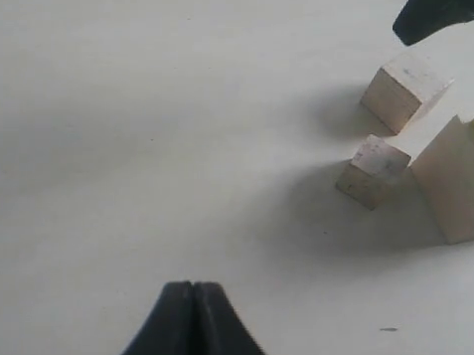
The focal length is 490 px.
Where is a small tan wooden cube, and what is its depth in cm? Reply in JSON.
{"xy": [404, 90], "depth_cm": 43.5}
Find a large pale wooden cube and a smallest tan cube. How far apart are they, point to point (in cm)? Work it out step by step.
Large pale wooden cube: at (464, 183), depth ~ 38.8 cm
Smallest tan cube: at (378, 165), depth ~ 40.3 cm
Difference across the image ~ 6.3 cm
Depth difference = 40.3 - 38.8 = 1.5 cm
Distance = sqrt(difference across the image**2 + depth difference**2) = sqrt(6.3**2 + 1.5**2) = 6.5 cm
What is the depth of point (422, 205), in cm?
43.5
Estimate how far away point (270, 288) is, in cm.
38.8
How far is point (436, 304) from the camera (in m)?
0.392
